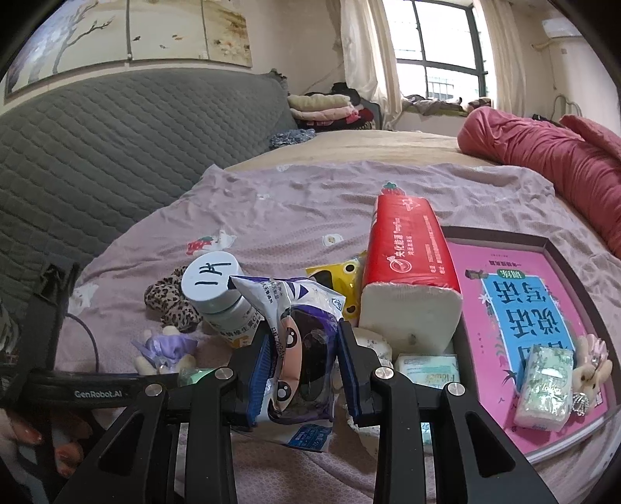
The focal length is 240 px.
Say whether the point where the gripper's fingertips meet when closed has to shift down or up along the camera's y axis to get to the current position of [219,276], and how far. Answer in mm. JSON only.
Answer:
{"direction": "up", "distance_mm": 29}

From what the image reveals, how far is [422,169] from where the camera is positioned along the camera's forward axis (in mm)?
570

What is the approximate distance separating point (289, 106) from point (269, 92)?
29.9cm

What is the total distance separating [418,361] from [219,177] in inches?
30.43

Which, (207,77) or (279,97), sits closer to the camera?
(207,77)

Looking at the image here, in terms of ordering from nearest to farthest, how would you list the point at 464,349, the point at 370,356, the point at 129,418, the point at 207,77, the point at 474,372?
the point at 129,418
the point at 370,356
the point at 474,372
the point at 464,349
the point at 207,77

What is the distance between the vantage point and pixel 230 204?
0.54m

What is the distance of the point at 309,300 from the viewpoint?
11.0cm

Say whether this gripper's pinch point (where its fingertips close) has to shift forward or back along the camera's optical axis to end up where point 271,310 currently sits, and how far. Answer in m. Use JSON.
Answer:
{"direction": "back", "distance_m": 0.025}

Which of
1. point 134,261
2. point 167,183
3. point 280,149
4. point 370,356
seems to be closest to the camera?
point 370,356

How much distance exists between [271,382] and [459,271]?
0.866ft

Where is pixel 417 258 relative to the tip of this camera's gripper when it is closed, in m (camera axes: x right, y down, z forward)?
(0.081, -0.042, 0.036)

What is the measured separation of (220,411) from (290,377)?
4.0cm

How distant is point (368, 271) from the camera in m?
0.17

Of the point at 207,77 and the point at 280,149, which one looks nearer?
the point at 207,77

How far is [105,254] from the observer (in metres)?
0.41

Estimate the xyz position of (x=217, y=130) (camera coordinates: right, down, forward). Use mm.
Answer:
(-399, -607, 899)

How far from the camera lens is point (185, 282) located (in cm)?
16.6

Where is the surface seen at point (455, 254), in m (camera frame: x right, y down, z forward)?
(0.200, -0.014, 0.279)

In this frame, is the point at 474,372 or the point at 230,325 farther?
the point at 230,325

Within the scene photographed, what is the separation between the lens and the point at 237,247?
38.1 cm

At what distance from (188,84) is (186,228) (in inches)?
30.14

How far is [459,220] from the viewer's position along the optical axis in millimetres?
354

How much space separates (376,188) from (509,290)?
0.36 metres

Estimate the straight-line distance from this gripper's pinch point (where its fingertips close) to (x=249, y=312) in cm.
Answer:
7.5

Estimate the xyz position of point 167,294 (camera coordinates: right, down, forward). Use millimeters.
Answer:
(-167, 34, 254)

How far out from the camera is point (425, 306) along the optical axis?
0.15 meters
